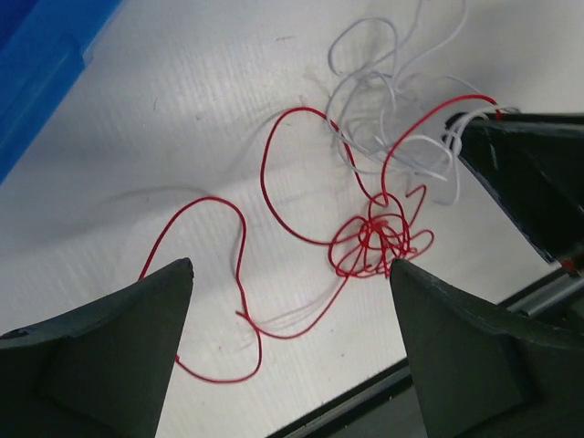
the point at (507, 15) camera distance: 9 inches.
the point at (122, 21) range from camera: 6 inches.
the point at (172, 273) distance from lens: 5 inches.
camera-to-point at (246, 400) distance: 10 inches.
